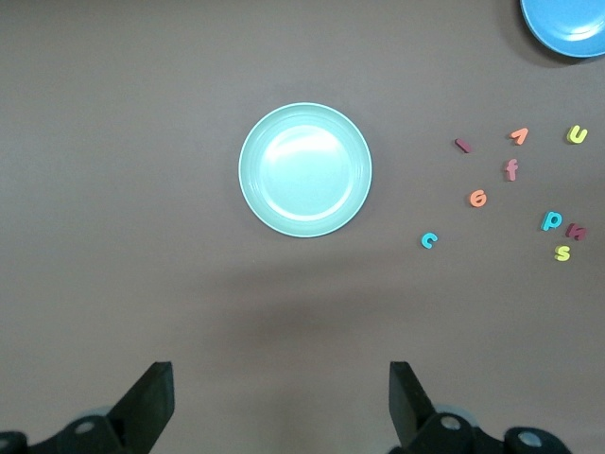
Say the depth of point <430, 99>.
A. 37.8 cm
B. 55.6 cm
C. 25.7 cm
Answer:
B
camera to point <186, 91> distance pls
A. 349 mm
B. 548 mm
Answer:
B
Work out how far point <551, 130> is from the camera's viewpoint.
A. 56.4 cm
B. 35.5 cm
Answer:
A
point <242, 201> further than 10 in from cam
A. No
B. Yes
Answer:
B
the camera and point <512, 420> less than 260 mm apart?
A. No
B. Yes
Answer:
A
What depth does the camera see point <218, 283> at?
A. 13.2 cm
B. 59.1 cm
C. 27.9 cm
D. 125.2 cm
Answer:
B
